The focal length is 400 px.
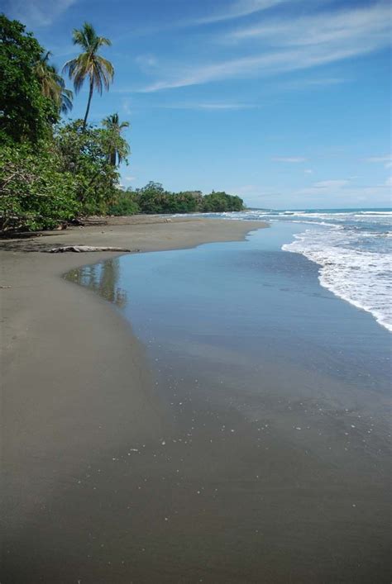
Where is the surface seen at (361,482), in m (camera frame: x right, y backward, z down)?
(0.98, -2.38, 1.13)

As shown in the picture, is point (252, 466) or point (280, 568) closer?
point (280, 568)

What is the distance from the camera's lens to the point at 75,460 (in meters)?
2.51

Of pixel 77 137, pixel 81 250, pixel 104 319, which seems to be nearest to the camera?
pixel 104 319

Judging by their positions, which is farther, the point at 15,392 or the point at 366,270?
the point at 366,270

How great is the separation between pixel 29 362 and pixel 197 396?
5.82 feet

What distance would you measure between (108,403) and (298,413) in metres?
1.52

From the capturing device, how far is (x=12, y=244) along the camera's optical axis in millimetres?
15000

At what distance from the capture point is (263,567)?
1.82 m

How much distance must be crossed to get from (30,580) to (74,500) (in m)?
0.45

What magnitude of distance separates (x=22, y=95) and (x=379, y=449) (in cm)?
1687

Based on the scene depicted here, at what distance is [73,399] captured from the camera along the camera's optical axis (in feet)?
10.8

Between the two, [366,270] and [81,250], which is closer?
[366,270]

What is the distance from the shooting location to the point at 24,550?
187 cm

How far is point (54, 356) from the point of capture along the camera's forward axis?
165 inches

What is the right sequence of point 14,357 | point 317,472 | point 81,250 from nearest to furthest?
1. point 317,472
2. point 14,357
3. point 81,250

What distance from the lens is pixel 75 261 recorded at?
11555 millimetres

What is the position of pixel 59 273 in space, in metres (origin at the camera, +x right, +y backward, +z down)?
(-3.20, -9.44, -0.43)

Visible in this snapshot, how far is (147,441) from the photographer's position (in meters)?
2.74

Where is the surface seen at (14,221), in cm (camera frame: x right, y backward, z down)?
(-756, -1680, -293)

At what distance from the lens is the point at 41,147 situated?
1706 centimetres

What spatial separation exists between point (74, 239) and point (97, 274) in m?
9.10

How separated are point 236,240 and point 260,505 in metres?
18.8
